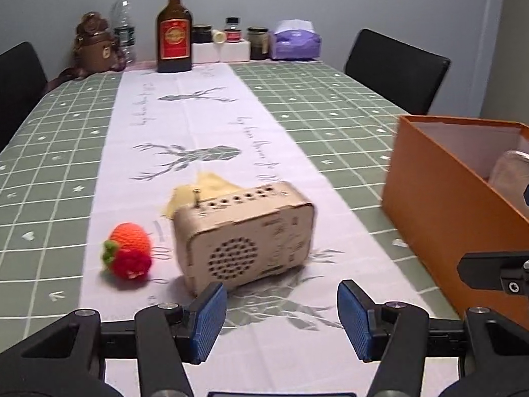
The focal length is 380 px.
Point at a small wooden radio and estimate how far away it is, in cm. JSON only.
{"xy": [243, 235], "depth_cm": 29.3}
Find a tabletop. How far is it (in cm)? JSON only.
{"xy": [25, 185], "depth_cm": 43.2}
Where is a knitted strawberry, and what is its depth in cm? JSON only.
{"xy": [129, 248], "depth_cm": 30.7}
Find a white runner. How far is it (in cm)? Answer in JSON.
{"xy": [188, 143], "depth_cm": 56.4}
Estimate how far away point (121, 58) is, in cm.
94.8
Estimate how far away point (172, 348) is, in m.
0.080
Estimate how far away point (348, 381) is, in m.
0.250
